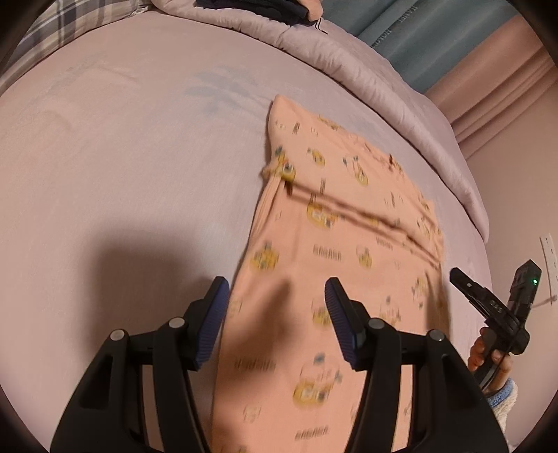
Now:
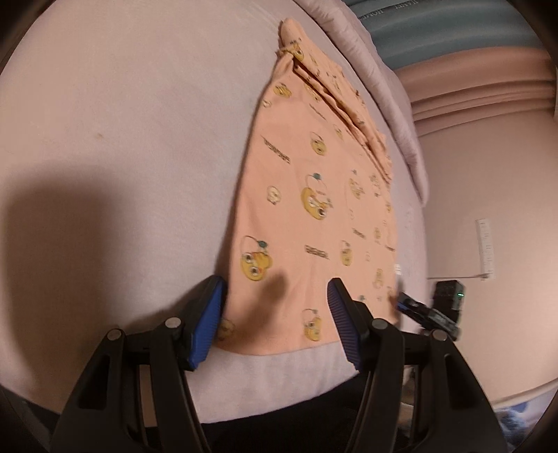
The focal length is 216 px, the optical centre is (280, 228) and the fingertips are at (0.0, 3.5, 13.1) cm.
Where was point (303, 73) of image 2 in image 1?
[301, 194]
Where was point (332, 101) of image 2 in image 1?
[351, 214]
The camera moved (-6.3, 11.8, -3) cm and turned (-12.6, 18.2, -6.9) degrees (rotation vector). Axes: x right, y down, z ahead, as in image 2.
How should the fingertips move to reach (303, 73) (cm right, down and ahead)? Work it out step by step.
Match in image 1: (301, 194)
Lens distortion: too large to triangulate
Estimated depth ≈ 21.8 cm
Right of the camera ≈ 2.9 cm
Down from the camera ≈ -19.6 cm
From the fingertips = (right, down, depth) - fingertips = (2.9, -19.6, 21.8) - (0.0, 3.5, 13.1) = (2.9, -23.1, 8.7) cm
Between the fingers? no
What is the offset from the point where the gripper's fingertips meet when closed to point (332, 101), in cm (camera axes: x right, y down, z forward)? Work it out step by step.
Match in image 1: (351, 214)
Lens distortion: too large to triangulate
Estimated depth ≈ 25.8 cm
Right of the camera ≈ 7.3 cm
Down from the camera ≈ -17.9 cm
From the fingertips = (right, down, depth) - fingertips = (7.3, -17.9, 25.8) - (0.0, 3.5, 13.1) = (7.3, -21.4, 12.7) cm
Between the fingers? no
